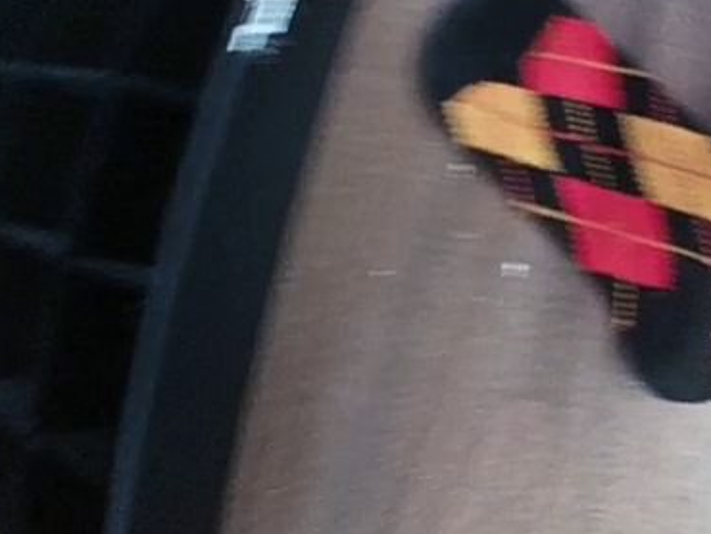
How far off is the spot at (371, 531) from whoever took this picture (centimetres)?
26.2 centimetres from the camera.
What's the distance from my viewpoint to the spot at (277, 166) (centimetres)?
Estimated at 26.9 centimetres.
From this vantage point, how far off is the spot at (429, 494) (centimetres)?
Around 25.5 centimetres.
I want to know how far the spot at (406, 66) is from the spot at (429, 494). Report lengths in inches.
Roughly 7.3 inches in a straight line.
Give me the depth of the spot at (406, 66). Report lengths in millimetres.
279 millimetres from the camera.
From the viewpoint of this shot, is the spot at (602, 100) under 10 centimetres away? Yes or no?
No.
